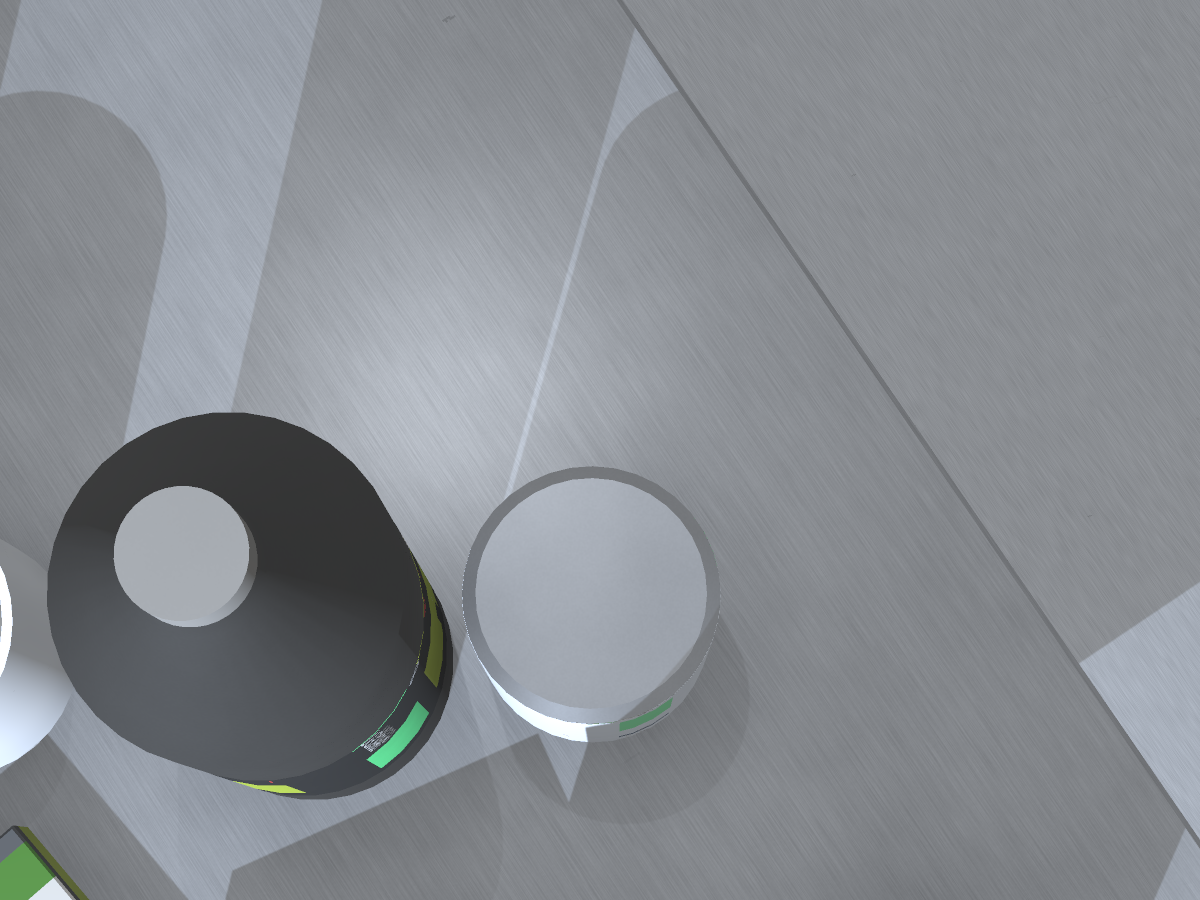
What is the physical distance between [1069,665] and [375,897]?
0.23 metres

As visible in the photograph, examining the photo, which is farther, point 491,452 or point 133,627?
point 491,452

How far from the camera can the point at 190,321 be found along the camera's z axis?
3.322 feet

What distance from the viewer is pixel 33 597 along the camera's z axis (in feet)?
3.05

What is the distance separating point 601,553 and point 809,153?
1.12 meters

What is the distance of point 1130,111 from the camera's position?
198.9 cm

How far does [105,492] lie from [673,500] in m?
0.20

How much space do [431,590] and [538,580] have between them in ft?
0.16

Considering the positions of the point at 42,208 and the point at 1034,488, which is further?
the point at 1034,488

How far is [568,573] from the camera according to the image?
0.89 metres

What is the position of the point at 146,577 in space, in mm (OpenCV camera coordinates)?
(-100, 28, 688)

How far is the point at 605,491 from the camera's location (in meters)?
0.89

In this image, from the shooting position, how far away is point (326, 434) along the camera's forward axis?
3.304ft

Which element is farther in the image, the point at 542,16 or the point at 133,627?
the point at 542,16

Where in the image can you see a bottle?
(249, 609)

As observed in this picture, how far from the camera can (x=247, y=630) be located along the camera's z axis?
2.351 ft

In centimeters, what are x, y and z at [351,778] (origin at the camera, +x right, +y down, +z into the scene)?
(-7.3, 9.6, 91.6)

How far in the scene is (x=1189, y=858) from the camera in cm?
98.6
